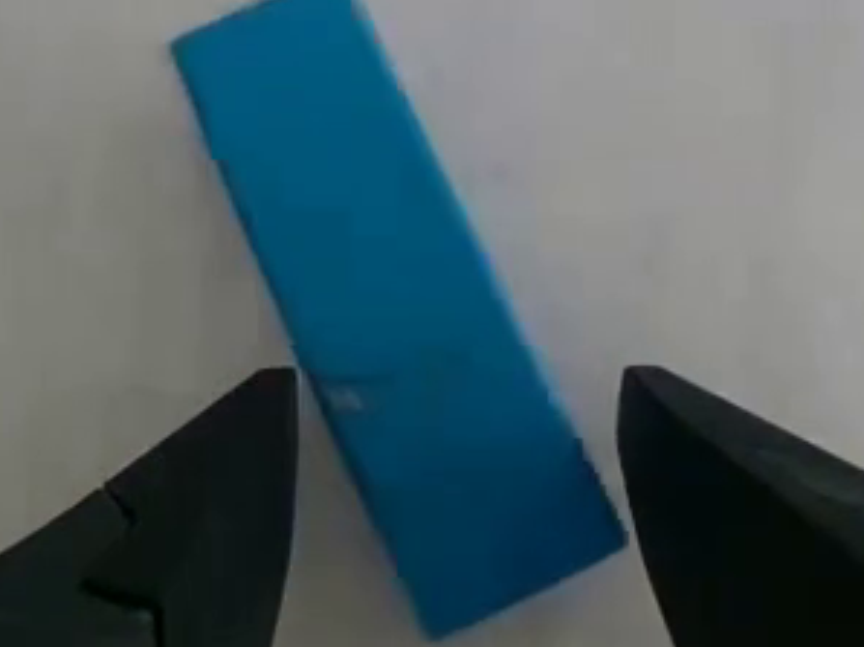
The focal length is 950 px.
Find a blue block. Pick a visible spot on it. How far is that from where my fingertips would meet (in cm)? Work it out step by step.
Where the fingertips would meet: at (483, 421), depth ≈ 10.9 cm
Blue block: at (450, 427), depth ≈ 9.1 cm
Ahead = object depth - fingertip depth = 9.1 - 10.9 = -1.8 cm
Right of the fingertips ≈ -0.5 cm
Down from the fingertips ≈ -0.2 cm
Total distance = sqrt(ahead^2 + right^2 + down^2) = sqrt((-1.8)^2 + (-0.5)^2 + (-0.2)^2) = 1.9 cm
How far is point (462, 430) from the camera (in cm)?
9.1
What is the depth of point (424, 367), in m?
0.091
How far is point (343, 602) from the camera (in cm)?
10.6
